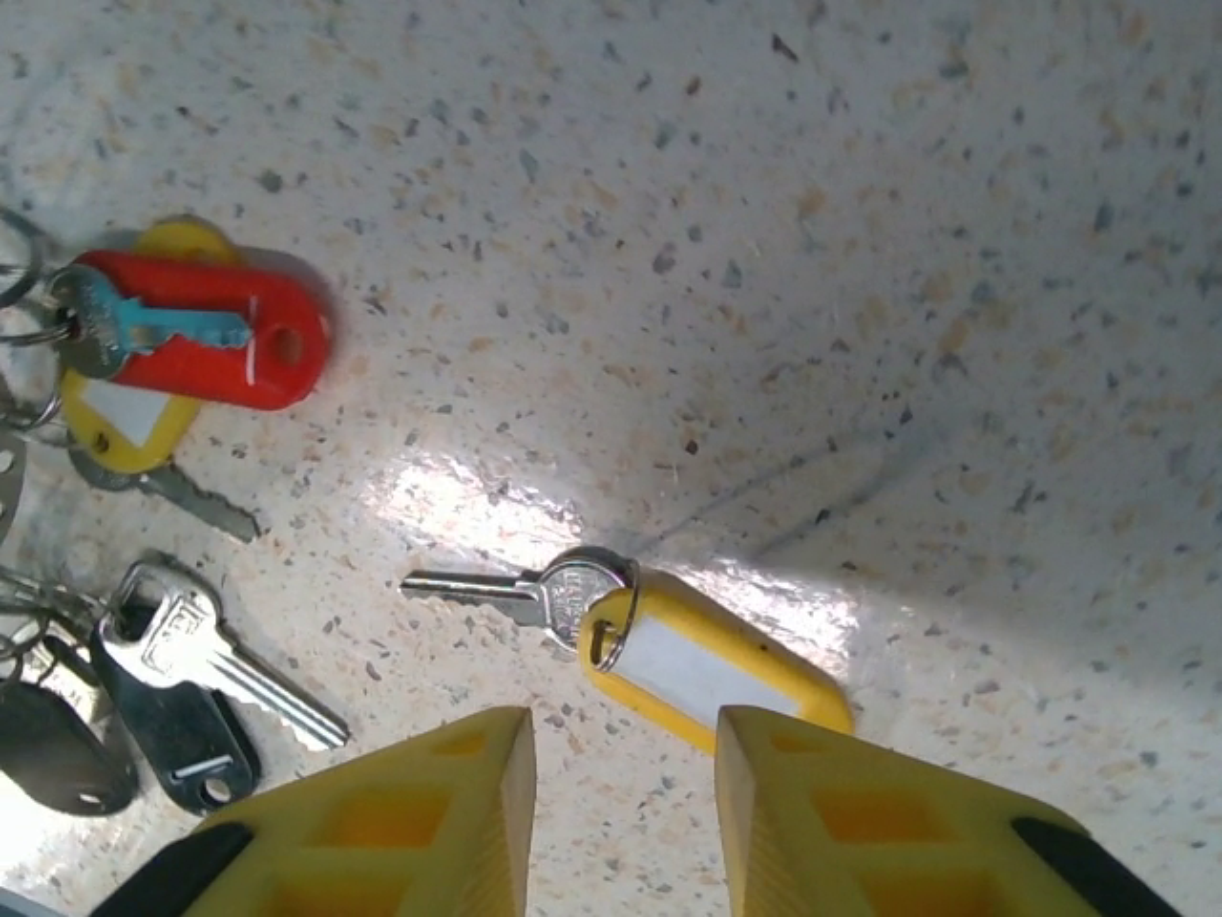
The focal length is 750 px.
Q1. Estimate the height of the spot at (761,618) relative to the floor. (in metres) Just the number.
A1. 0.000

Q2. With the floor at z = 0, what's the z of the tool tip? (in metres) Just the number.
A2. 0.032

